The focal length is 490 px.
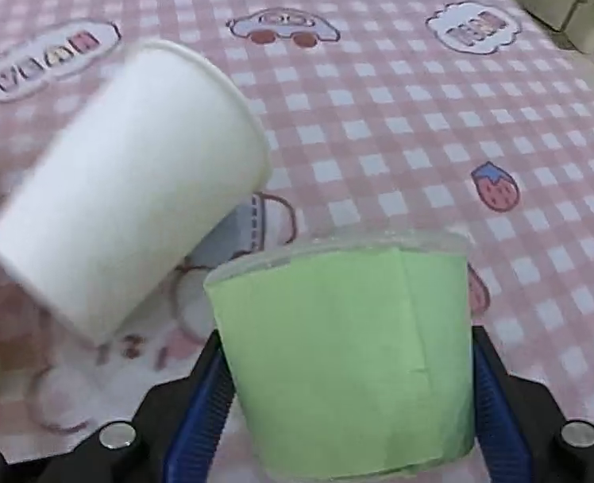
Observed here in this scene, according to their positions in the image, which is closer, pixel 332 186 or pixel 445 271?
pixel 445 271

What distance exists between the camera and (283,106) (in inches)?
9.64

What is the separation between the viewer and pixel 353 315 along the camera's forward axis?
8.6cm

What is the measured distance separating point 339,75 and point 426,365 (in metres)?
0.214

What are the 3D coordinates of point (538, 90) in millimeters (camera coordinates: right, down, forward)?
(162, -101, 289)

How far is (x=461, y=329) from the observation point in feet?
0.312

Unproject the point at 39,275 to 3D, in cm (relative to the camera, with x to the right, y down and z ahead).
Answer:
(-7.2, 1.0, 12.4)

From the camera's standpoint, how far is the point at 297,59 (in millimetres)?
269

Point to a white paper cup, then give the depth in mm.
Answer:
(125, 191), 137 mm

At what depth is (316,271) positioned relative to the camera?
0.288ft

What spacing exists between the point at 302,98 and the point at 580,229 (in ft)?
0.533

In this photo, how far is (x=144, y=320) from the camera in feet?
0.566

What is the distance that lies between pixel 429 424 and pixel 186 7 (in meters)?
0.295

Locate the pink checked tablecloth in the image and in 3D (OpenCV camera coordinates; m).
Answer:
(380, 82), at (0.047, -0.091, 0.267)

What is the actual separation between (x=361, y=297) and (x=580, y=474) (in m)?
0.049

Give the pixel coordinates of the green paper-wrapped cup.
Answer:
[349,358]

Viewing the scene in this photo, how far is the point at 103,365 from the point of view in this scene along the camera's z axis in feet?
0.528

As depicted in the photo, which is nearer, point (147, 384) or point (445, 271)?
point (445, 271)

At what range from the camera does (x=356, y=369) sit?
8.5cm

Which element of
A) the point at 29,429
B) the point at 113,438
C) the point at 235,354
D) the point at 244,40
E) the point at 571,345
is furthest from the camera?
the point at 244,40
